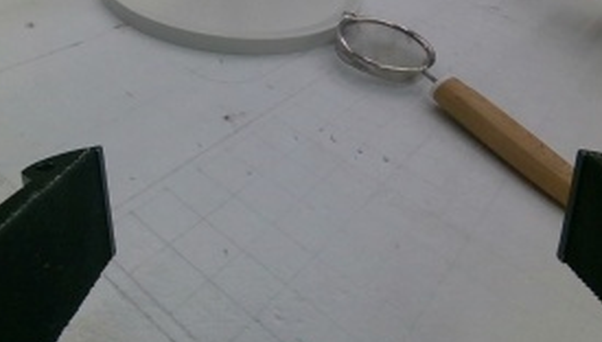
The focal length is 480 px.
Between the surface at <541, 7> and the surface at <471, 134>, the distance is 27.6 centimetres.
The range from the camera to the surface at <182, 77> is 28.6 centimetres.
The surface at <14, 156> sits 21.8 centimetres from the camera.
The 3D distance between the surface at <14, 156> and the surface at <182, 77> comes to 10.5 centimetres.
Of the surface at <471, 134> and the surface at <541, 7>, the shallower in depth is the surface at <471, 134>.
